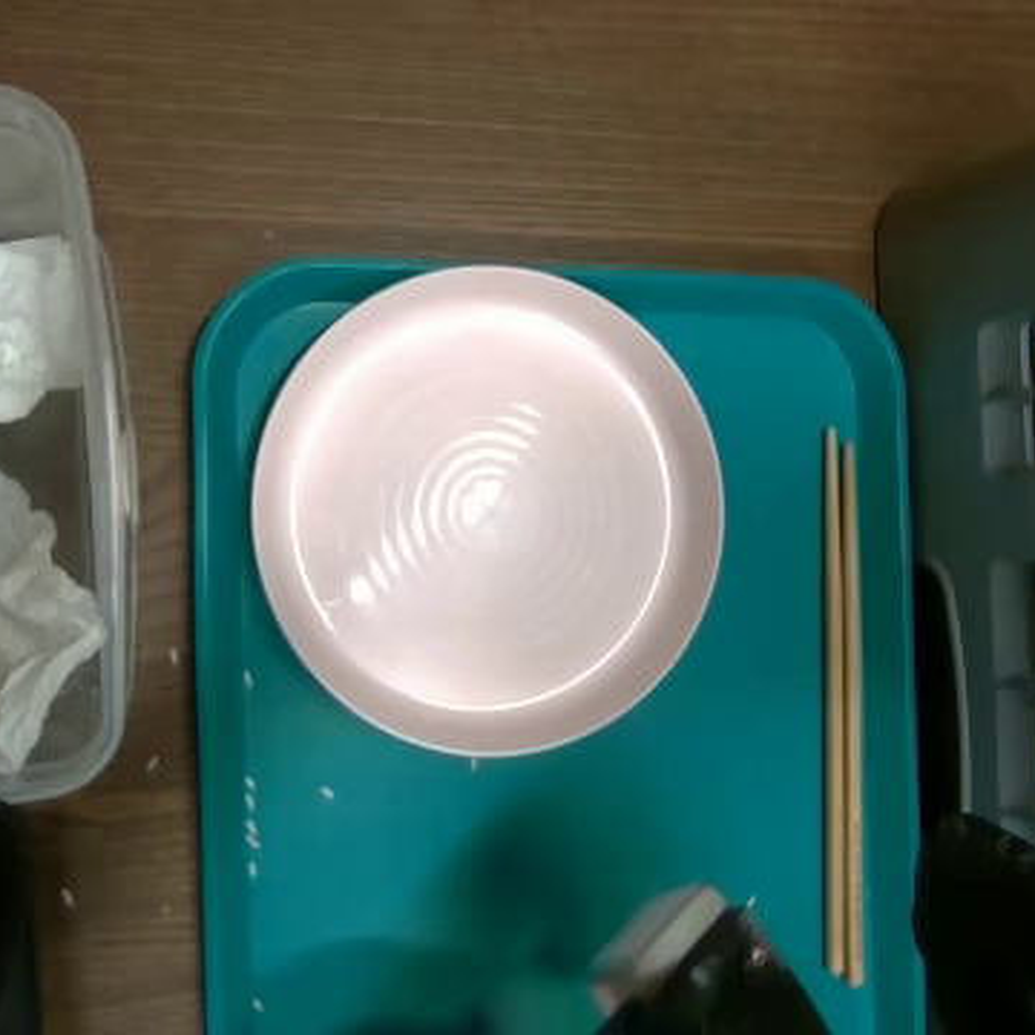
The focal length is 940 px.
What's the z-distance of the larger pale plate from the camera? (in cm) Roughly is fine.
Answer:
~38 centimeters
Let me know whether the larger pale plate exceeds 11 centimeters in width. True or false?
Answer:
True
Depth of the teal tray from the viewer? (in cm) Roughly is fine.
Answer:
~37 centimeters
